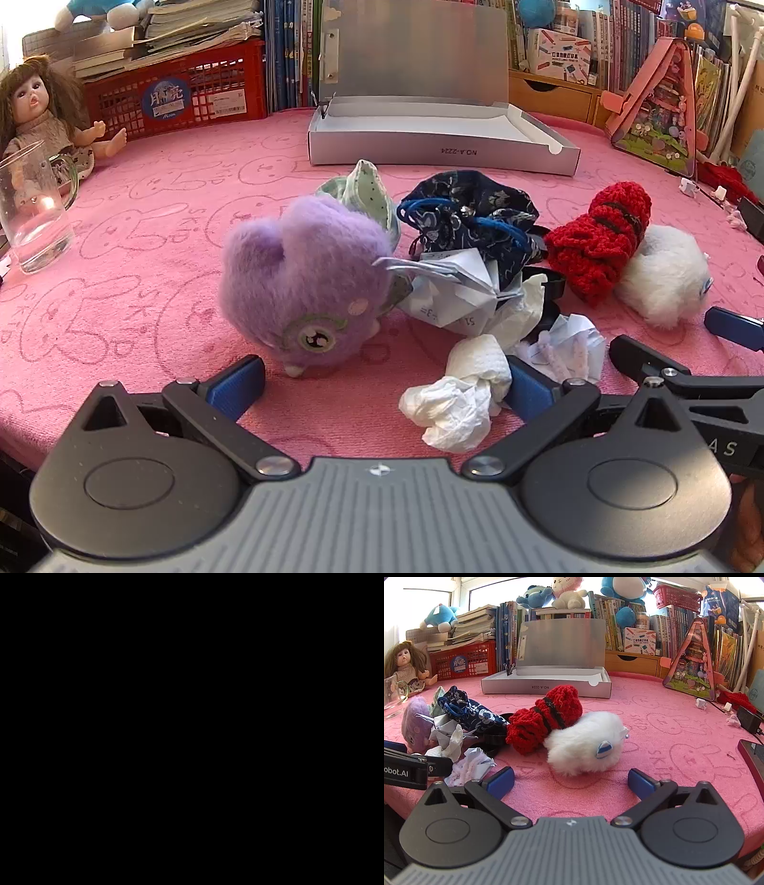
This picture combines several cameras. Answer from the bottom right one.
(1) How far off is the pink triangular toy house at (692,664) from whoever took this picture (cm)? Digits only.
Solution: 42.1
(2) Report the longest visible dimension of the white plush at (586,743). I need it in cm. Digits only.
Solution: 7.6
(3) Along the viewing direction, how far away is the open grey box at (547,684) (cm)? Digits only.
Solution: 35.4
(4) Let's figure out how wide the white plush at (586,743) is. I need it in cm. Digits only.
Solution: 5.2
